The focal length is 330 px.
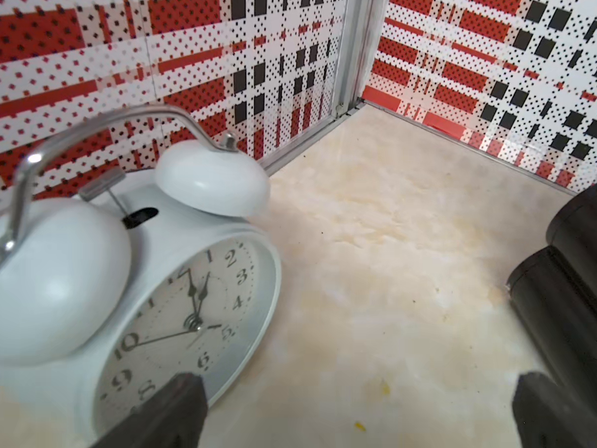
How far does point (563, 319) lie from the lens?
0.687 ft

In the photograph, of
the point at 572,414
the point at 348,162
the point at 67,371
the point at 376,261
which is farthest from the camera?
the point at 348,162

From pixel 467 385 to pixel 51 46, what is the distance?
13.09 inches

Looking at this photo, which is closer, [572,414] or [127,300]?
[572,414]

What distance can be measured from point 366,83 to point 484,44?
0.195 meters

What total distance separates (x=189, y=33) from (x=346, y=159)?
197 millimetres

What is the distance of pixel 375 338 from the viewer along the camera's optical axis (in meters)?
0.242

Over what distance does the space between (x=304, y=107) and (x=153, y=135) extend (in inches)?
9.54

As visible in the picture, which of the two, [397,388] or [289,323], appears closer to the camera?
[397,388]

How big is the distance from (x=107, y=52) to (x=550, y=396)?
0.297 meters

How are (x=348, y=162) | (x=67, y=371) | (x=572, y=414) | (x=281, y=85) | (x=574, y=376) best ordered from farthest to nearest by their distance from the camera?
(x=281, y=85) → (x=348, y=162) → (x=574, y=376) → (x=67, y=371) → (x=572, y=414)

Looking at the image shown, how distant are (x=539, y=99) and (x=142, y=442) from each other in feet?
1.799

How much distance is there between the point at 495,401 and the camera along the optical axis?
0.702 feet

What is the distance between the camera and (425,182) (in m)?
0.379

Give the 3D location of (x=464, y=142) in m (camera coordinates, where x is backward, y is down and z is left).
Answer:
(-0.494, -0.124, -0.269)

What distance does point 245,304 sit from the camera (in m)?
0.203

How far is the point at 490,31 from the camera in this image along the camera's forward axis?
1.357ft

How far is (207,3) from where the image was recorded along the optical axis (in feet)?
0.937

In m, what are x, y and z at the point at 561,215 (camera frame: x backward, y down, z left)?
(-0.202, -0.005, -0.182)

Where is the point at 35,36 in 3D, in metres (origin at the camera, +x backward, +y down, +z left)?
(-0.213, -0.101, 0.146)

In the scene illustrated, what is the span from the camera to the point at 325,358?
0.231 meters

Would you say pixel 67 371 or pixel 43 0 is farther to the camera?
pixel 43 0

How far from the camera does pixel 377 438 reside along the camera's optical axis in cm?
19.9
